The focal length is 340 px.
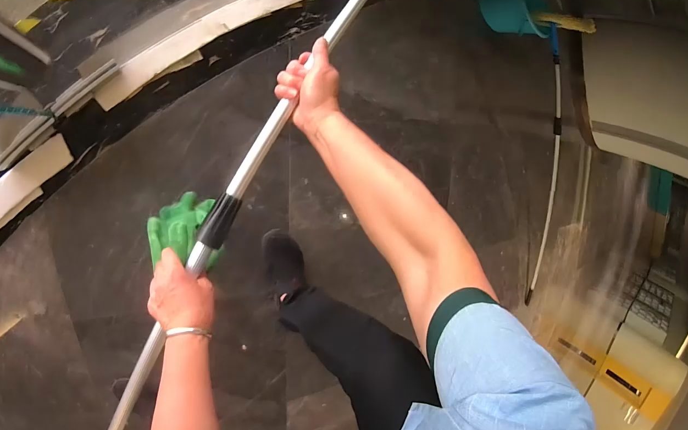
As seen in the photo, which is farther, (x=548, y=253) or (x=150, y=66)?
(x=548, y=253)

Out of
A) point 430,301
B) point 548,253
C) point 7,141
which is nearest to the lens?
point 430,301

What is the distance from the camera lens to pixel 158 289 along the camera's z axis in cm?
37.3

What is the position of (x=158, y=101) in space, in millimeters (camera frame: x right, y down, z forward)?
(-384, -257, 618)

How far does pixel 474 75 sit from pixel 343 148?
0.982 meters

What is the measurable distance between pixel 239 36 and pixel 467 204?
2.985 ft

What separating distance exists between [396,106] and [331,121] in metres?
0.594

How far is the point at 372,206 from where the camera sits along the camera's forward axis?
0.371 metres

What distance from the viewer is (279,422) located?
1.049m

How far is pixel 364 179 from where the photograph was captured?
0.374m

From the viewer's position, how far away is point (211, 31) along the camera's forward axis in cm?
62.9

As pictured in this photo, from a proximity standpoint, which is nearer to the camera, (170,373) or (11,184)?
(170,373)

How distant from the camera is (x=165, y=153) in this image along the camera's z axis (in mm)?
662

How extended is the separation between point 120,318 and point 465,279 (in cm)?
81.1

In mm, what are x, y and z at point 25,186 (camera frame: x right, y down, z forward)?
(-673, -85, 484)

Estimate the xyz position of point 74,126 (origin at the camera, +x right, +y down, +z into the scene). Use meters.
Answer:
(-0.550, -0.207, 0.525)

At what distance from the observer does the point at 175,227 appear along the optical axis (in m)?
0.420

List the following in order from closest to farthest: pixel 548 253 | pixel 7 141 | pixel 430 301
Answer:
pixel 430 301 → pixel 7 141 → pixel 548 253

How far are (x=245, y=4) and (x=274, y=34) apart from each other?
0.103 meters

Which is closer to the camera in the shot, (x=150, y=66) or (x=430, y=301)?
(x=430, y=301)

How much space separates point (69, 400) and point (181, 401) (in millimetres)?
771

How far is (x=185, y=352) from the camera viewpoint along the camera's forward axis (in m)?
0.333

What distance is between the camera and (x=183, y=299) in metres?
0.366
